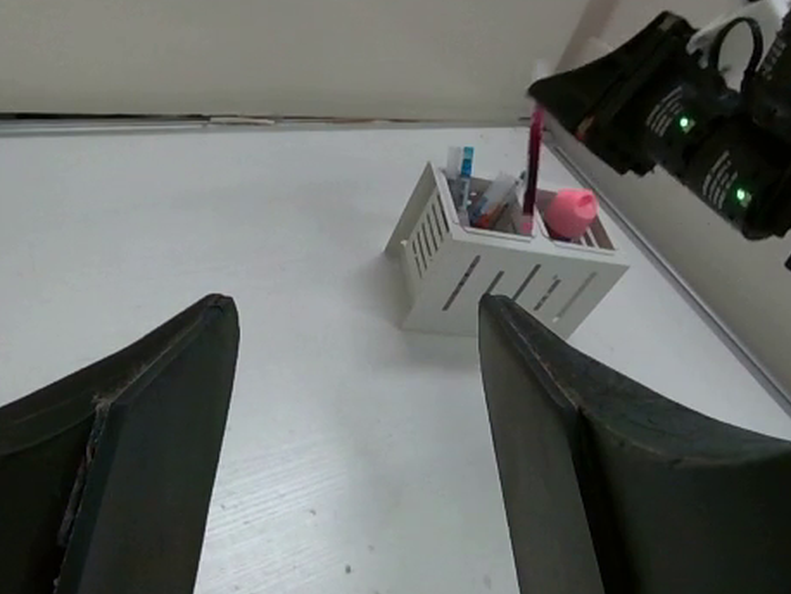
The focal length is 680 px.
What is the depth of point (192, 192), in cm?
68.9
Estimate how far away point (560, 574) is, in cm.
8.2
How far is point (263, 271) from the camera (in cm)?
64.5
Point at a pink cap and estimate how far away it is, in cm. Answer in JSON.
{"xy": [572, 213], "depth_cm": 63.1}
